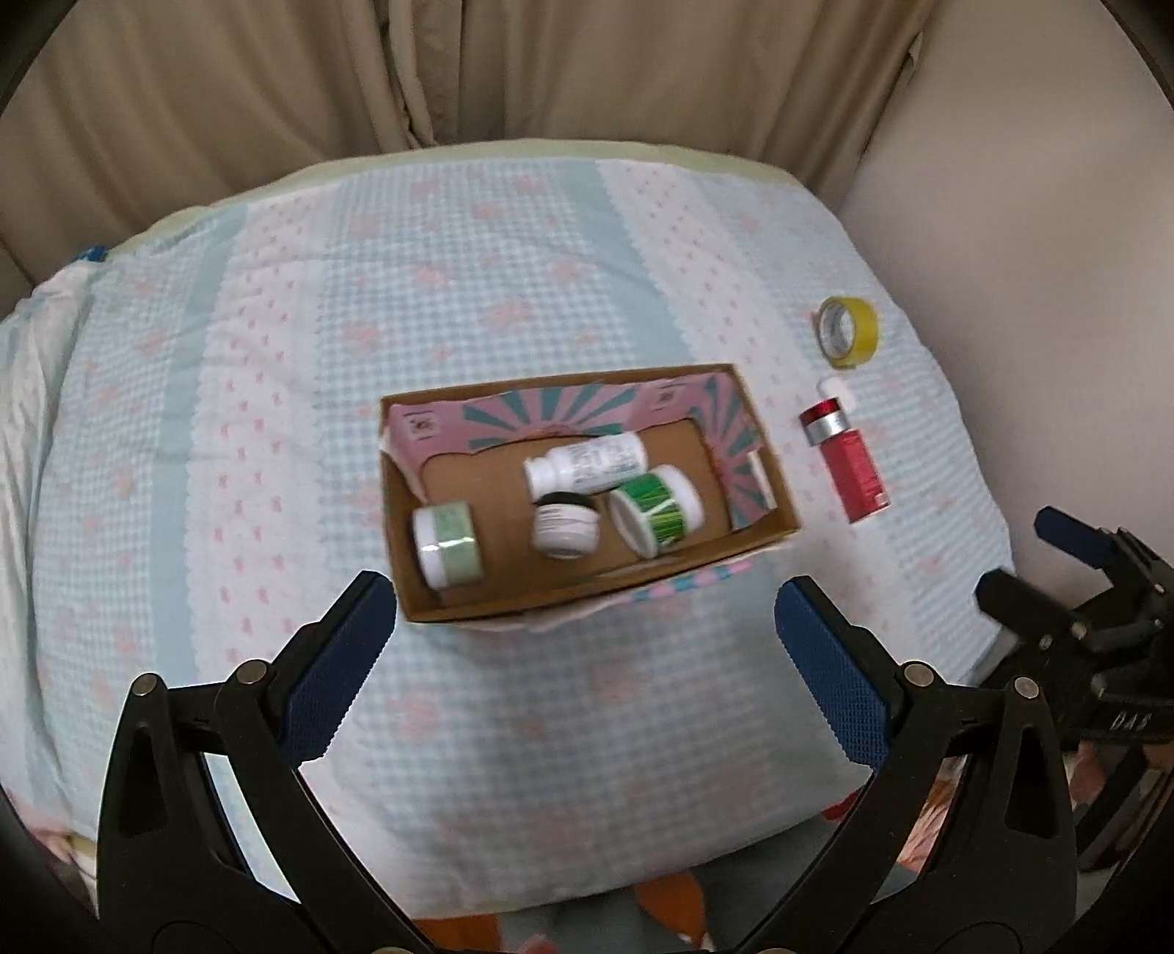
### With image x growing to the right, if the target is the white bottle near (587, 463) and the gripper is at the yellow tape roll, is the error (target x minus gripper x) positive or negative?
negative

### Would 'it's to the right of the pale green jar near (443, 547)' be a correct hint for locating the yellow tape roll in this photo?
yes

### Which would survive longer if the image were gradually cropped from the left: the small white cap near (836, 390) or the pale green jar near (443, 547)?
the small white cap

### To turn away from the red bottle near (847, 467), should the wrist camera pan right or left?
left

